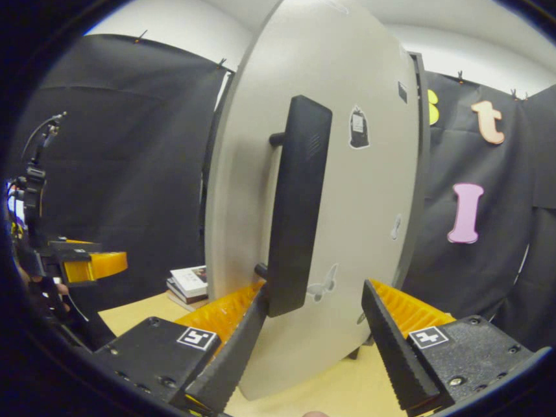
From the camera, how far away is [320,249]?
0.191 metres

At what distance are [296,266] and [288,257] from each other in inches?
0.43

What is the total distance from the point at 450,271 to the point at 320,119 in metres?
0.970

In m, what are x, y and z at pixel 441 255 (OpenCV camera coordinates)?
(0.691, 0.243, 0.674)

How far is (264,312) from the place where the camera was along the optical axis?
0.121 meters

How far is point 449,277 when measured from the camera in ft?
2.095

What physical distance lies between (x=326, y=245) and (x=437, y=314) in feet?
0.431

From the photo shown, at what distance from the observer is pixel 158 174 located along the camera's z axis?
85.0 centimetres

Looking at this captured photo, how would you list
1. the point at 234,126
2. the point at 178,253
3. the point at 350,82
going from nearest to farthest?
the point at 234,126
the point at 350,82
the point at 178,253

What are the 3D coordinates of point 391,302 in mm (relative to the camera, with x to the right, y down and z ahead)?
(66, 67, 102)

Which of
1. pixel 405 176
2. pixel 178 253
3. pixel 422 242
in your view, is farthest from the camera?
pixel 178 253

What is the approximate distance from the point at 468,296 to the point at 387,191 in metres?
0.907

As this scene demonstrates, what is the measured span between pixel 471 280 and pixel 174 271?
1.269 metres

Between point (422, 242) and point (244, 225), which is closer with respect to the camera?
point (244, 225)

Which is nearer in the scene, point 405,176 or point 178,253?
point 405,176

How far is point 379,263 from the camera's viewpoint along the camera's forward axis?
0.981 ft

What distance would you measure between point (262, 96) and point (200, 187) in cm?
99.0

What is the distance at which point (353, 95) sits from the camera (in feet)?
0.597

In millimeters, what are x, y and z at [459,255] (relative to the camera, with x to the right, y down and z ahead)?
(767, 242, 627)

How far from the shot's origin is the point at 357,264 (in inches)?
9.74

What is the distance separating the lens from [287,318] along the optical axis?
178 mm

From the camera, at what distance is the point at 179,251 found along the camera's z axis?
94.5 centimetres

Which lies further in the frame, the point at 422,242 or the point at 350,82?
the point at 422,242
